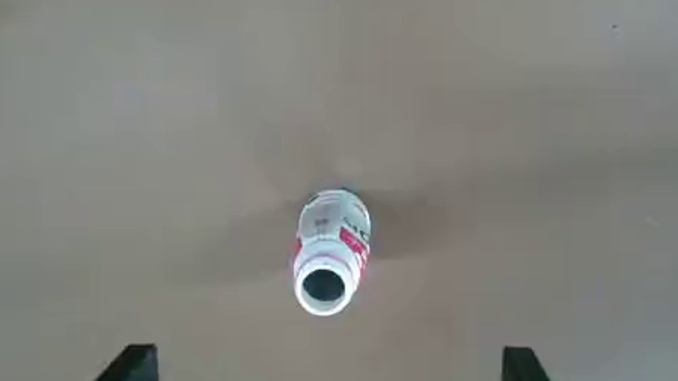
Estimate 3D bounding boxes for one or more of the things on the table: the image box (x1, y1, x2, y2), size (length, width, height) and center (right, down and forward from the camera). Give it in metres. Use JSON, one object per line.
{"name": "white plastic bottle", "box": [292, 190, 371, 316], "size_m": [0.056, 0.055, 0.187], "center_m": [-0.002, 0.038, 0.488]}

